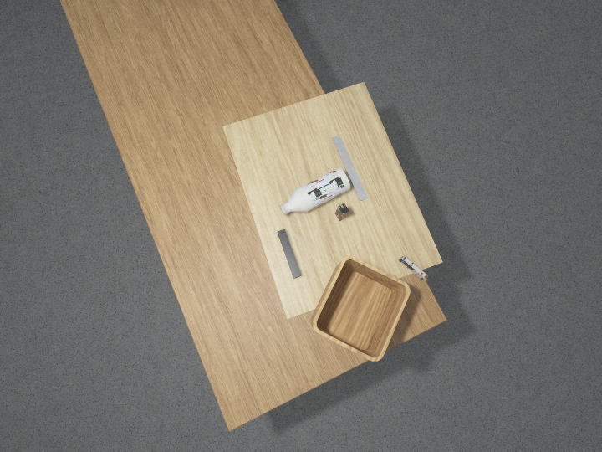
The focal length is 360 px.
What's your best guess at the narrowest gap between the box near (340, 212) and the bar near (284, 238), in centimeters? About 14.3 centimeters.
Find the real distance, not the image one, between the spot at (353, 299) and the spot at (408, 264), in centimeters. About 16.7 centimeters.
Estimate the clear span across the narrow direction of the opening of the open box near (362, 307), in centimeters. About 15.2 centimeters.
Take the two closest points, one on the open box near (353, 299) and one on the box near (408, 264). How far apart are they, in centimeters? About 6.8 centimeters.
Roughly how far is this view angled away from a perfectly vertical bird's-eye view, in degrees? About 12°.
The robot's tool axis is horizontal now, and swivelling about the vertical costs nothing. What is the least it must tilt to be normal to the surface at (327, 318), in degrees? About 90°.
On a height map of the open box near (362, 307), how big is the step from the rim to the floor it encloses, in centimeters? About 13.9 centimeters.
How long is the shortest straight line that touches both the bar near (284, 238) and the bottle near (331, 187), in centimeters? About 3.5 centimeters.
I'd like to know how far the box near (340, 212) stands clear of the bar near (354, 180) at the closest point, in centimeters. About 6.0 centimeters.
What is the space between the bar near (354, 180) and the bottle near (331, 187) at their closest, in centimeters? About 2.1 centimeters.
